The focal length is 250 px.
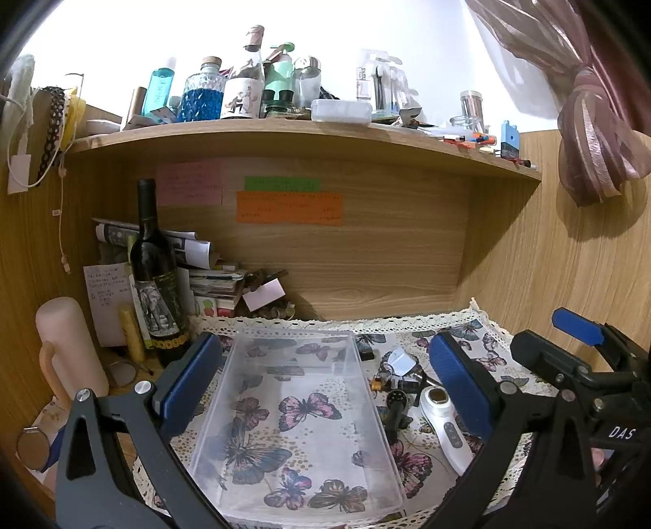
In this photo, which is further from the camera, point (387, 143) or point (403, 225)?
point (403, 225)

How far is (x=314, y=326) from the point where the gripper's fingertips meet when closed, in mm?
322

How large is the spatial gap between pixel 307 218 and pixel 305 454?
0.400m

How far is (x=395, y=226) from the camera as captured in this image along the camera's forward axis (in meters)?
0.516

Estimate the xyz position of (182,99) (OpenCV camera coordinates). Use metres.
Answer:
(-0.186, -0.212, 0.235)

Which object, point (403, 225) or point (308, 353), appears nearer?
point (308, 353)

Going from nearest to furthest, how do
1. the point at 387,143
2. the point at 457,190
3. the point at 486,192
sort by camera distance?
the point at 387,143 < the point at 486,192 < the point at 457,190

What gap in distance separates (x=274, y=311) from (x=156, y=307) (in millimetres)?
209

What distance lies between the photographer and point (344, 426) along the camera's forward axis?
0.259m

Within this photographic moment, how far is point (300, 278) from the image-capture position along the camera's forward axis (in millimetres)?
514

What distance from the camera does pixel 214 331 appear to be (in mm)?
388

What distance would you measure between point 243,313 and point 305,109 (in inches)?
13.23

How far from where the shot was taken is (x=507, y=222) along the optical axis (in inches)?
15.91

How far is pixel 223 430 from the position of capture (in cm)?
22.9

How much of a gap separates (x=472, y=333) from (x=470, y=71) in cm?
67.2

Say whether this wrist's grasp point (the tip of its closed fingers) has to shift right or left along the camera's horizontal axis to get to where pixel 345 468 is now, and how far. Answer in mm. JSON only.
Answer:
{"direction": "right", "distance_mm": 21}

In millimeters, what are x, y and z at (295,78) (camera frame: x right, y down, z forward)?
(-48, -291, 315)

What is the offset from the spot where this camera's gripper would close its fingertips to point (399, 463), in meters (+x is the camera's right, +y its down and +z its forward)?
(0.082, 0.186, 0.071)

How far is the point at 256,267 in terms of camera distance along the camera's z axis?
0.493 metres

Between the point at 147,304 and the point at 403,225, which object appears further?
the point at 403,225

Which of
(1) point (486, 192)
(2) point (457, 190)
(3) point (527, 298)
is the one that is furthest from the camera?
(2) point (457, 190)

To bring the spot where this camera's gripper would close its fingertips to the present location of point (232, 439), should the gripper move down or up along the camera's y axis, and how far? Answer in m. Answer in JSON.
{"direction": "down", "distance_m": 0.167}

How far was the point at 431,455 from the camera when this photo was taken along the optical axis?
0.204 metres

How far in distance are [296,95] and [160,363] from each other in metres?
0.476

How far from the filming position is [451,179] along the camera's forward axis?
50.0 centimetres

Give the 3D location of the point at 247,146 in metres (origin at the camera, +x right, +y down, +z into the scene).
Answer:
(-0.112, -0.167, 0.322)

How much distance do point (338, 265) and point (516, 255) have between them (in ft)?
1.211
